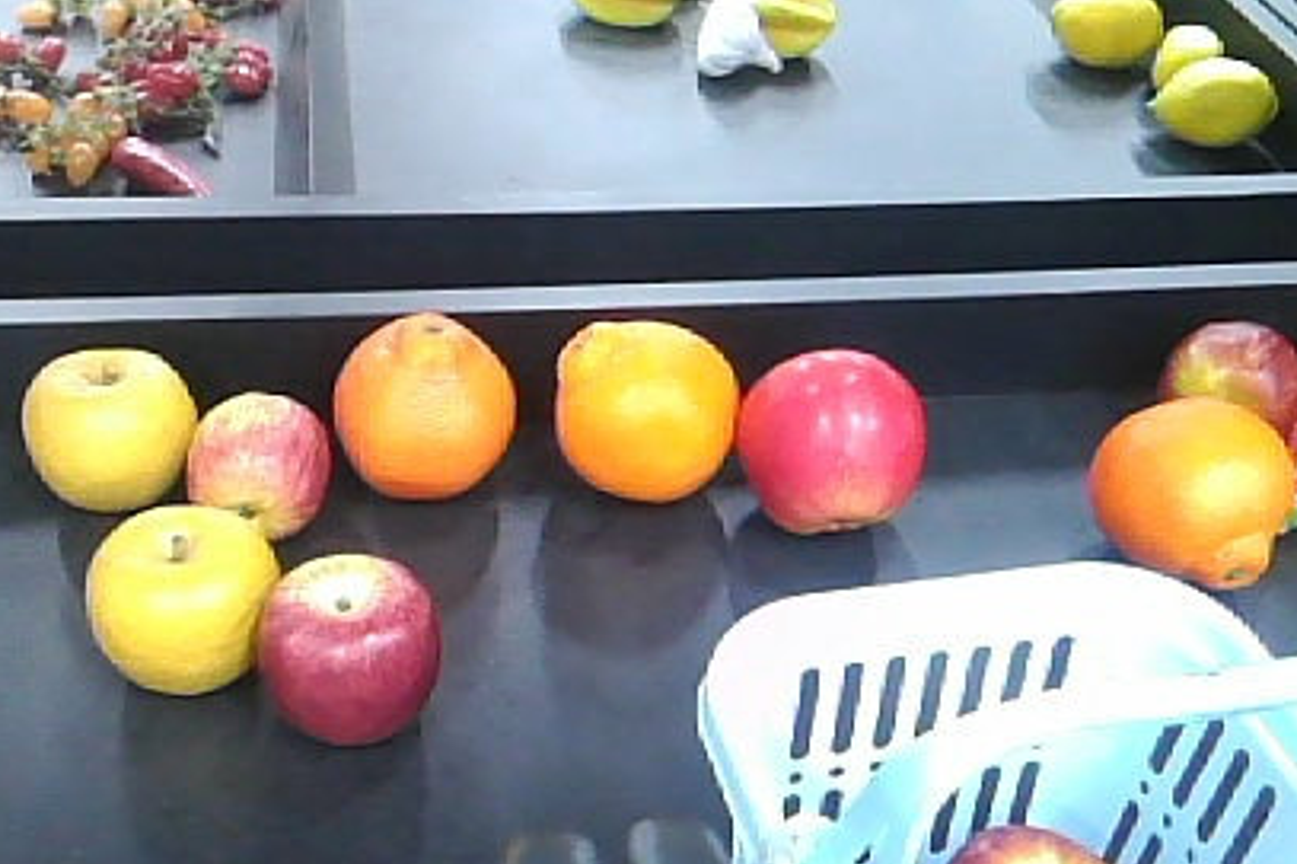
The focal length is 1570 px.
A grasp on the yellow apple near (113, 416) requires a jaw opening of about 78 millimetres.
The camera sees the yellow apple near (113, 416) at a depth of 747 millimetres.
